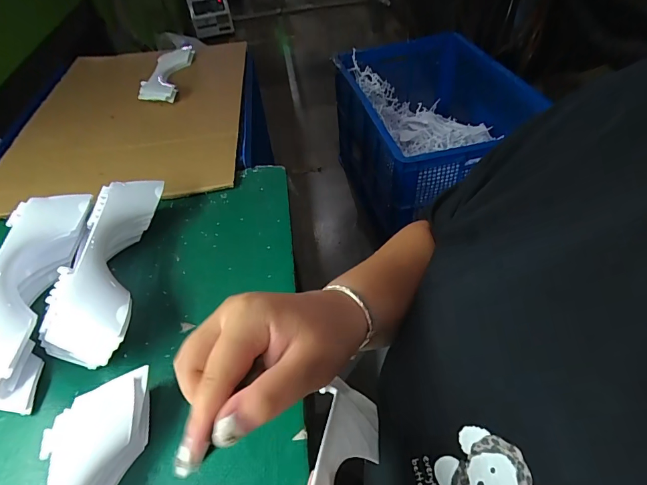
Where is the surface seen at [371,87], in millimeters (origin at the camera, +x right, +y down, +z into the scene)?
(192, -623, 1561)

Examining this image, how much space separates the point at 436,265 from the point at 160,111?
78.9 centimetres

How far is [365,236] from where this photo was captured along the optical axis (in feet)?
5.309

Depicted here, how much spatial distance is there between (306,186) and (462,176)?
2.661ft

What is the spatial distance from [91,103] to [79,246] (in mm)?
421

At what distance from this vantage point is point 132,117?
86.6cm

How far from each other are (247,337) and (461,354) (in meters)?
0.187

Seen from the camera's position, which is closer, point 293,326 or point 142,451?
point 293,326

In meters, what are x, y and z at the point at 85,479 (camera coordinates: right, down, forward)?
(-0.207, 0.207, 0.339)

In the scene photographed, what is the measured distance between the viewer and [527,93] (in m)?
1.493

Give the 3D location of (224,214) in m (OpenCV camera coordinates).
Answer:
(-0.155, -0.045, 0.614)

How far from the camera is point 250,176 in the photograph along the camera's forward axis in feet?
2.196

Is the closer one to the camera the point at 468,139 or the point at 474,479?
the point at 474,479

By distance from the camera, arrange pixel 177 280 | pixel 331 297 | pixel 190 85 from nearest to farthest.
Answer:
1. pixel 331 297
2. pixel 177 280
3. pixel 190 85

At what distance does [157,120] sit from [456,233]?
0.810 m

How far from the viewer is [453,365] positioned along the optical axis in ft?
1.049

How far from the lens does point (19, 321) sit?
426mm

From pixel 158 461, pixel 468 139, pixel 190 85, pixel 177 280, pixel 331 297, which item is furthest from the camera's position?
pixel 468 139

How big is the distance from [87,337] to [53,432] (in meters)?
0.098

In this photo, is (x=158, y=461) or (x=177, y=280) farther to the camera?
(x=177, y=280)

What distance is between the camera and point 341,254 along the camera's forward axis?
4.912ft

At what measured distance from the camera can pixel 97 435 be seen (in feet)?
1.184

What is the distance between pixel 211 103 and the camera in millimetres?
878
